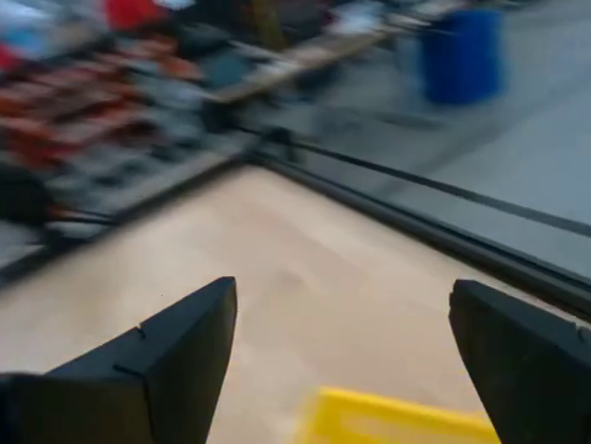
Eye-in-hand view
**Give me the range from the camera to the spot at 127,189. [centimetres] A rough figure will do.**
223cm

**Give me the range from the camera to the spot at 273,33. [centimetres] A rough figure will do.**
284cm

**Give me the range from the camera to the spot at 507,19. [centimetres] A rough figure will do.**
470cm

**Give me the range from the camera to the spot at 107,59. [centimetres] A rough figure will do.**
206cm

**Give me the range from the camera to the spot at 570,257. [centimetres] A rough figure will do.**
149cm

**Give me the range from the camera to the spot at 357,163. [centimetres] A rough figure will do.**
295cm

